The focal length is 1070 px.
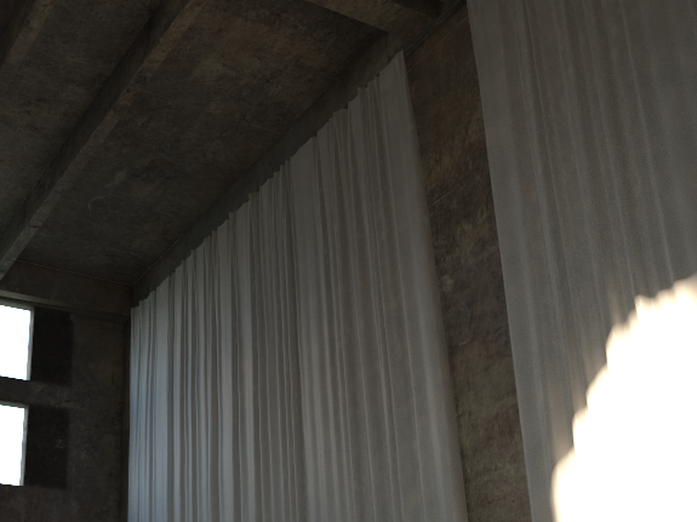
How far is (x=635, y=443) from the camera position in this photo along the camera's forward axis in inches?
325

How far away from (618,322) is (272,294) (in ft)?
19.5

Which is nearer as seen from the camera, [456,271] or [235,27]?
[456,271]

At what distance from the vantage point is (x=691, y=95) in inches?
340

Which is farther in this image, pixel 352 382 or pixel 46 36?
pixel 46 36

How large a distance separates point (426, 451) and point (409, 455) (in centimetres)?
30

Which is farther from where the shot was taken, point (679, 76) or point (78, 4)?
point (78, 4)

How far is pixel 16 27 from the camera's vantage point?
1196 cm

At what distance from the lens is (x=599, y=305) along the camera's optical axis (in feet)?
29.1

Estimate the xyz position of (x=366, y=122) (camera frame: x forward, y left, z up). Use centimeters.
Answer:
(1259, -20, 159)

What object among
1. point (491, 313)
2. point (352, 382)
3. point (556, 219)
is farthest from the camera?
point (352, 382)

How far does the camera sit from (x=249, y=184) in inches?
605

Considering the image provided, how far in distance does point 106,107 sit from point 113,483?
675 centimetres

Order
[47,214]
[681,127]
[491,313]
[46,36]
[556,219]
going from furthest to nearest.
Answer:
[47,214] > [46,36] > [491,313] > [556,219] > [681,127]

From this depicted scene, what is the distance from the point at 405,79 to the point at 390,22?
2.10ft

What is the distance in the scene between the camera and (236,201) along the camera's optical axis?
1559cm

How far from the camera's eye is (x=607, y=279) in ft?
29.1

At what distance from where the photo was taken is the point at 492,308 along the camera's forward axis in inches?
405

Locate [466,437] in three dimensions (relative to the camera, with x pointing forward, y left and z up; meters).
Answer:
(10.16, -1.12, -1.69)

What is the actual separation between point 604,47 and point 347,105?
168 inches

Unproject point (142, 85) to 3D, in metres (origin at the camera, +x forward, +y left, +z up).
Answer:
(12.75, 2.46, 2.08)

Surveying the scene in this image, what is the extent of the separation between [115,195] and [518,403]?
844cm

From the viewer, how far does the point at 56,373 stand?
17.3 metres
